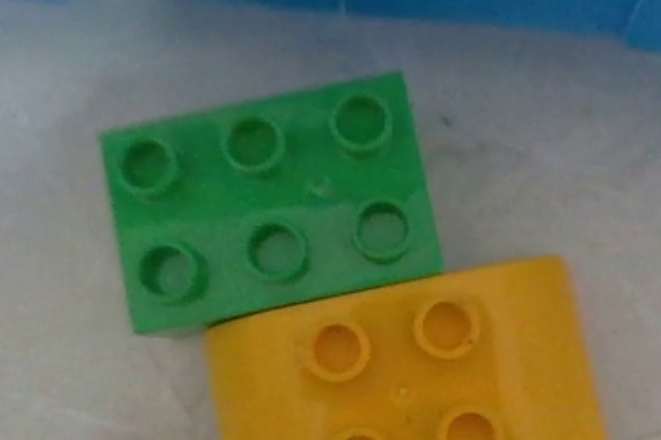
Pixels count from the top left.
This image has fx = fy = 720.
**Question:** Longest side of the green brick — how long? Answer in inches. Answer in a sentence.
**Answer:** I'd put the green brick at 1.9 in.

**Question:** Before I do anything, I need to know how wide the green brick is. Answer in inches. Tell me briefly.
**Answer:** Somewhere near 1.2 in.

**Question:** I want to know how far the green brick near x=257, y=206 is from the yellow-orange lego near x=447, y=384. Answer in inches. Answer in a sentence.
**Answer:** I'd say 1.5 in.

